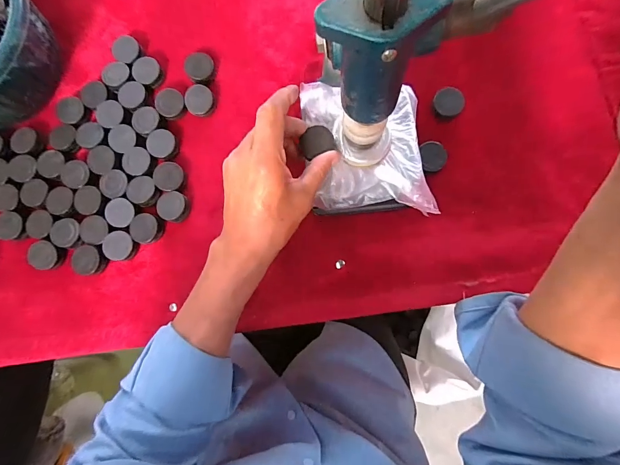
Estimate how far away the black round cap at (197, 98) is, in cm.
38.6
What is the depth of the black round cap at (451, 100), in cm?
36.2
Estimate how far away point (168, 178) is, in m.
0.368
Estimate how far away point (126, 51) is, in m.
0.393
